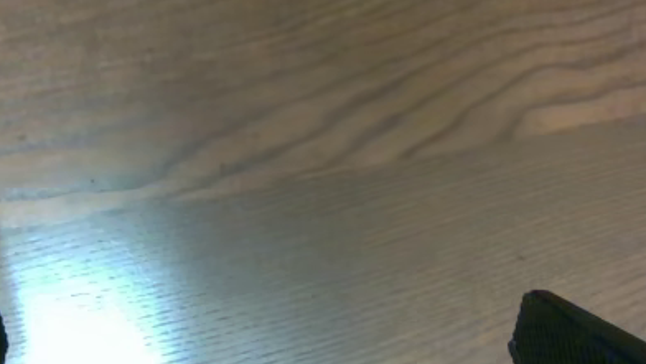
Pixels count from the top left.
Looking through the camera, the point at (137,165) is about 0.306 meters away.
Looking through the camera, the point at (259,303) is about 0.346 meters away.
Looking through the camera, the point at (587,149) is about 0.379 meters away.
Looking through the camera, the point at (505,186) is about 0.370 meters away.
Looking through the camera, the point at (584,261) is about 0.400 meters away.
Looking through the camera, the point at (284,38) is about 0.311 meters away.
